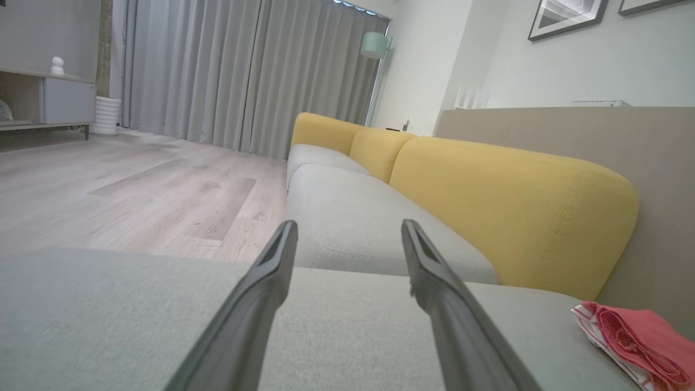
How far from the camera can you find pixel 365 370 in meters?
0.249

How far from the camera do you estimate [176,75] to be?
3014 millimetres

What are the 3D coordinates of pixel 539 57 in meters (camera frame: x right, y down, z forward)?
(1.078, -0.842, 1.437)

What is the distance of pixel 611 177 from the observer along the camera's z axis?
667mm

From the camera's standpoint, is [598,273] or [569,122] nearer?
[598,273]

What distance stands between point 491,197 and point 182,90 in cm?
352.1

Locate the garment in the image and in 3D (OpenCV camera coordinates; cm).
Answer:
(636, 339), at (37.4, 17.2, 31.9)

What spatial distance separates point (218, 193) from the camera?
68.06 inches

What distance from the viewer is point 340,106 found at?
351.0 cm

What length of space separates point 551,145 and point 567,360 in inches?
38.40

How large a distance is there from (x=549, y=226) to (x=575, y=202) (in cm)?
8.3

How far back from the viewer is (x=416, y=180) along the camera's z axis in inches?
54.29

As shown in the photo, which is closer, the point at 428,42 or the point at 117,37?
the point at 428,42

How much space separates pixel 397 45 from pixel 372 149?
1.642 m

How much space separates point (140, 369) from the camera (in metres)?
0.203

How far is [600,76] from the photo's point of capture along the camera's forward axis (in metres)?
1.114

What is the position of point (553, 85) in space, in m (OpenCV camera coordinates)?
(1.073, -0.635, 1.337)

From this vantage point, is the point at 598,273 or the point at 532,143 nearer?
the point at 598,273
